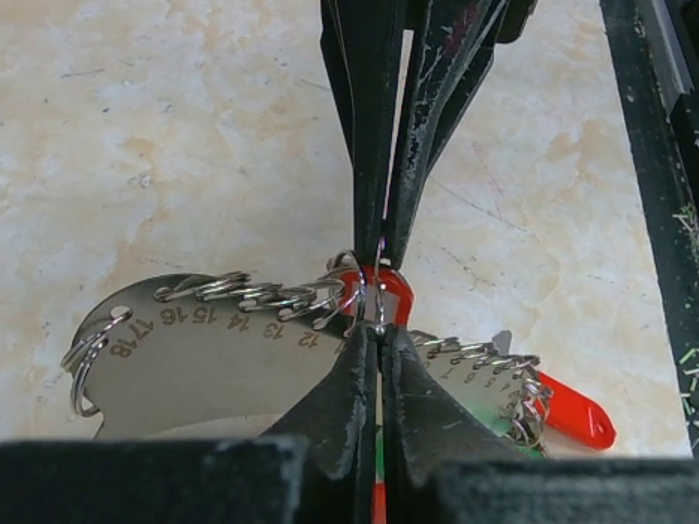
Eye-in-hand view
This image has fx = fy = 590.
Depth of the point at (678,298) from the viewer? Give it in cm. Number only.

29.5

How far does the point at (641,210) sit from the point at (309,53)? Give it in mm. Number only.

223

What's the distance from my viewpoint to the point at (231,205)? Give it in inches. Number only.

11.8

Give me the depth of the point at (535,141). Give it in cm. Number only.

33.7

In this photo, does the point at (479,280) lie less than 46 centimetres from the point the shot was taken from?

yes

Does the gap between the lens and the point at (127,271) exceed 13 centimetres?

yes

